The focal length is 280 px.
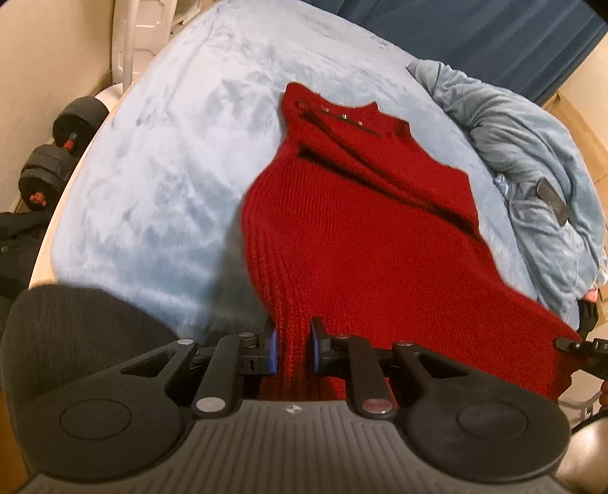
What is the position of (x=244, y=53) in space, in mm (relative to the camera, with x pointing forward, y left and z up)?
(493, 114, 429)

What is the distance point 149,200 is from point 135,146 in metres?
0.09

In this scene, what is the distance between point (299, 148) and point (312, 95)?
172 millimetres

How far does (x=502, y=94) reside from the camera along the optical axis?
2.215 feet

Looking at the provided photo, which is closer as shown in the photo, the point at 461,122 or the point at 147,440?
the point at 147,440

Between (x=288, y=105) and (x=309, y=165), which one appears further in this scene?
(x=288, y=105)

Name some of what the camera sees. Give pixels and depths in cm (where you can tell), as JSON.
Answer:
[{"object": "crumpled pale blue cover", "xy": [532, 163]}, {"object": "red knit sweater", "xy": [342, 227]}, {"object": "light blue fuzzy blanket", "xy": [171, 171], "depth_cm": 29.9}]

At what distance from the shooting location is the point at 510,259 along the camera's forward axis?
1.906 ft

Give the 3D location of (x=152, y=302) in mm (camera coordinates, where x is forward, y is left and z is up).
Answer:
(226, 129, -45)

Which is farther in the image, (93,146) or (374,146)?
(374,146)

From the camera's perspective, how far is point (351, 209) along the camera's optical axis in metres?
0.34

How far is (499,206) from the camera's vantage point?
686mm

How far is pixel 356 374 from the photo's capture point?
0.07 metres

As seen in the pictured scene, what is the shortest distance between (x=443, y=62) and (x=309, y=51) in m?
1.06

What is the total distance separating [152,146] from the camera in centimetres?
30.6

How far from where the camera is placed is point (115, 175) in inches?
10.53

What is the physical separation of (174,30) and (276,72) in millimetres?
690

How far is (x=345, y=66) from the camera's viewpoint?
677 millimetres
